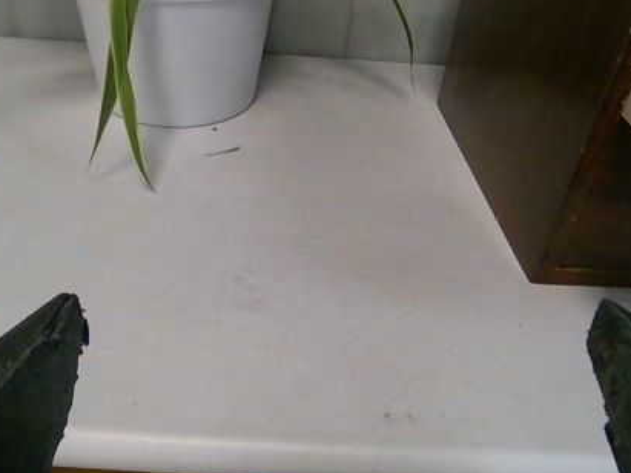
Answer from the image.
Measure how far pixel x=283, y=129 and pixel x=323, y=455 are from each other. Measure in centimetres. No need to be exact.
32 cm

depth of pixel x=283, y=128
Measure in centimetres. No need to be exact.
54 cm

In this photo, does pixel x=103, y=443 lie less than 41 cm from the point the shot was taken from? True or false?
true

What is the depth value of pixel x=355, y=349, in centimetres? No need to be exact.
34 cm

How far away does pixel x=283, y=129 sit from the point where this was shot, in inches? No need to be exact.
21 in

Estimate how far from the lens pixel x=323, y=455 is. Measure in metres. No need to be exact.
0.29 m

